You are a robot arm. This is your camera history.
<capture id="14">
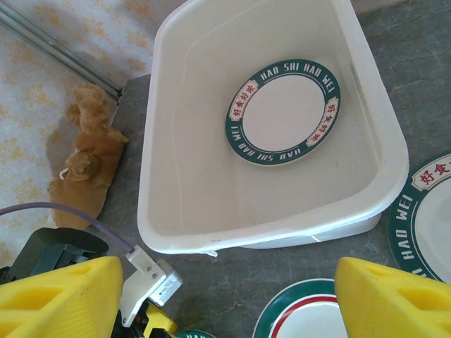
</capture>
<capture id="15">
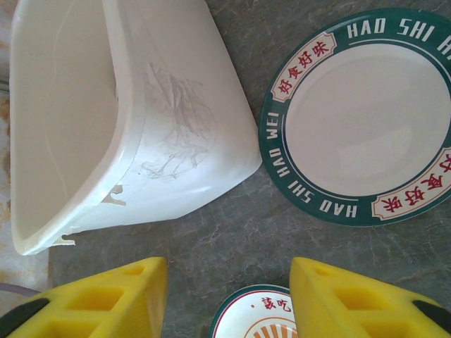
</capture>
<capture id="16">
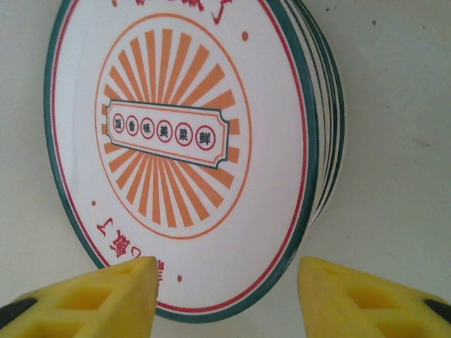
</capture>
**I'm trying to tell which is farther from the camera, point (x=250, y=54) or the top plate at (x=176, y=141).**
top plate at (x=176, y=141)

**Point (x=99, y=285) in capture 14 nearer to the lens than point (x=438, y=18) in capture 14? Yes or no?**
yes

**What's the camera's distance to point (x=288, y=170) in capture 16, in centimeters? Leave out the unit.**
10.5

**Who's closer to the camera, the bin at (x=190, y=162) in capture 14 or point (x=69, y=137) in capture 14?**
bin at (x=190, y=162) in capture 14

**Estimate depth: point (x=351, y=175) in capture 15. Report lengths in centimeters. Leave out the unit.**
23.5

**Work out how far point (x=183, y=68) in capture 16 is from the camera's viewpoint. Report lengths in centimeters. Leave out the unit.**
12.7

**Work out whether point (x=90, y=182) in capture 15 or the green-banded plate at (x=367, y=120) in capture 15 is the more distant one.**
green-banded plate at (x=367, y=120) in capture 15

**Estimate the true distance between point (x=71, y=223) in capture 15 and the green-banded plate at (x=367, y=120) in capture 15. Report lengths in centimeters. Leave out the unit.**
24.7

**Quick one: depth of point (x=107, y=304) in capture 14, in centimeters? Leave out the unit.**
8.4

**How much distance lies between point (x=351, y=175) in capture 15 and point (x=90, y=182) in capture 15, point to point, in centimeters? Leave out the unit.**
20.0

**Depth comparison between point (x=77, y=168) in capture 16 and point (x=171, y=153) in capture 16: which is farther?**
point (x=77, y=168) in capture 16

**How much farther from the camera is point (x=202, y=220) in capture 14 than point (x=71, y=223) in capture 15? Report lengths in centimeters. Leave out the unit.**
12.9

